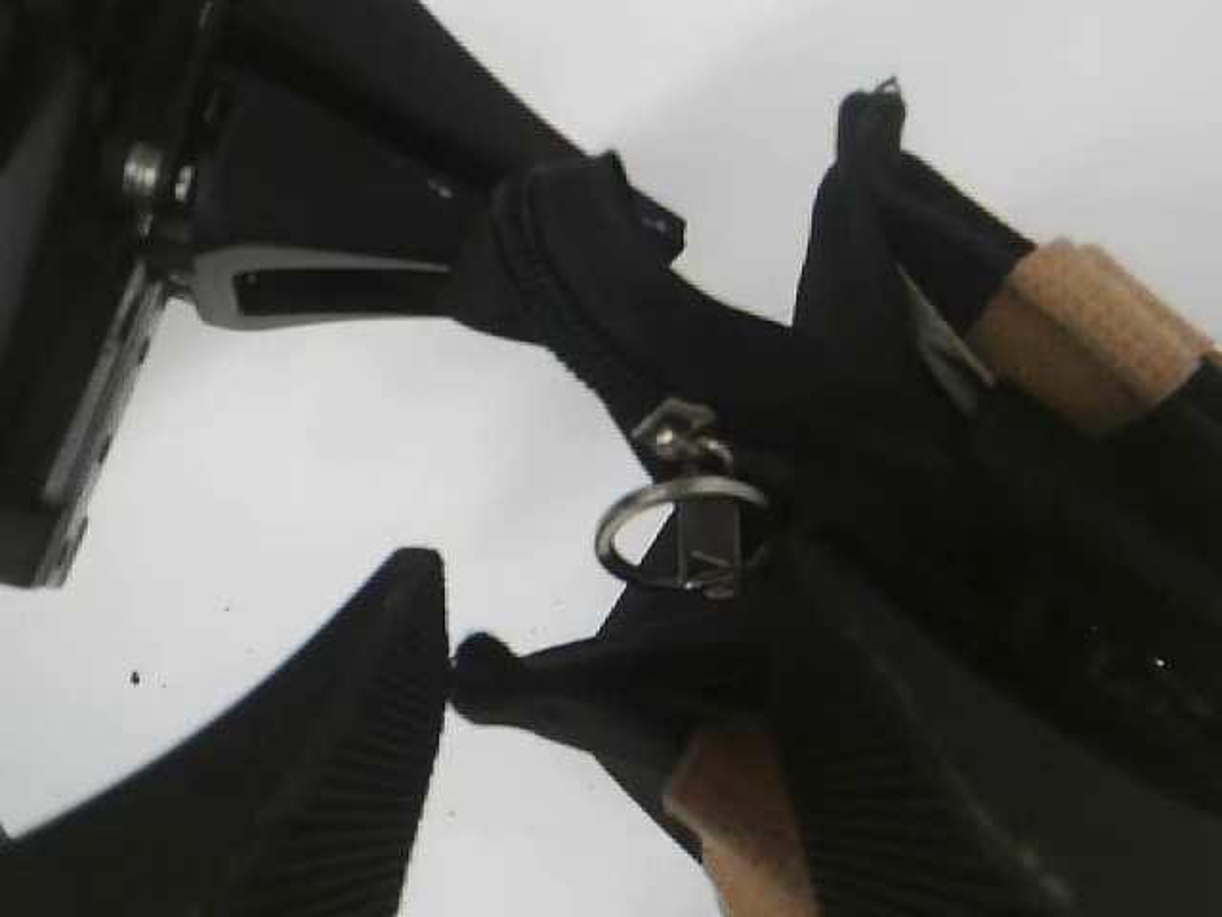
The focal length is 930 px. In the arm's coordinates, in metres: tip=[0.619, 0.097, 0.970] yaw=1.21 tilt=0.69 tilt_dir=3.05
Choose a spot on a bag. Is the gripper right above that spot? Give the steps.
Bag: pixel (919, 686)
Where the gripper would land: (628, 623)
Gap right in the picture ~ 0.034 m
Gap up in the picture ~ -0.008 m
Picture right, in the arm's axes = (cos(yaw), sin(yaw)) = (cos(1.21), sin(1.21)) = (0.353, 0.936)
Picture up, in the arm's axes = (-sin(yaw), cos(yaw)) = (-0.936, 0.353)
Move = gap right * picture right + gap up * picture up = 0.034 * (0.353, 0.936) + (-0.008) * (-0.936, 0.353) = (0.019, 0.029) m
Target = tip + move = (0.619, 0.097) + (0.019, 0.029) = (0.638, 0.126) m
Length of the move = sqrt(0.019**2 + 0.029**2) = 0.035 m
Lined up (within 0.02 m)? 0.035 >= 0.02, so no
